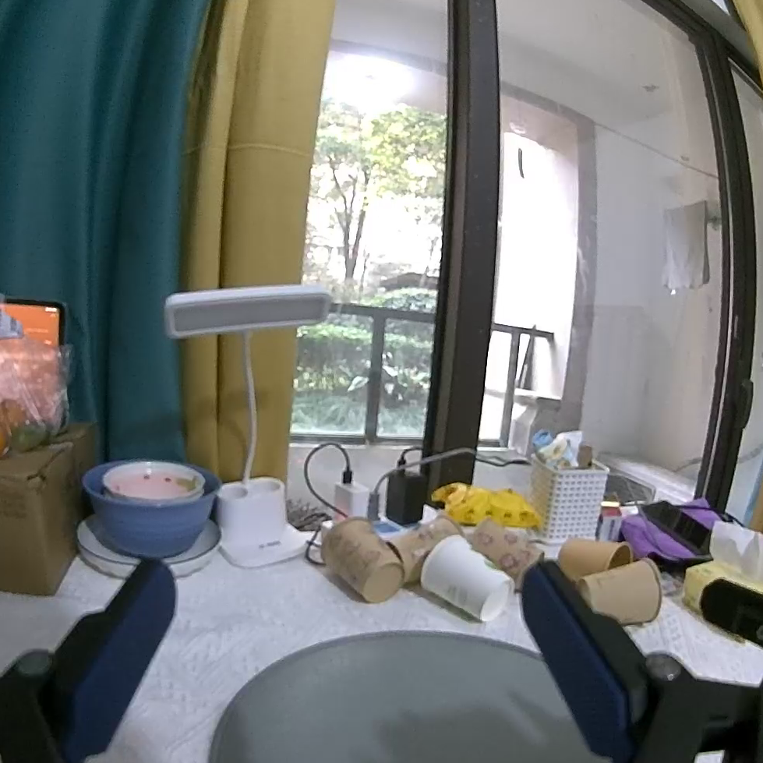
Q: How far is the white cup @ (464, 578) to the round grey mat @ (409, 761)?
A: ~8.5 in
Q: The white cup — how wide is it in reality?
A: ~2.4 in
Q: closer to camera: the round grey mat or the white cup?
A: the round grey mat
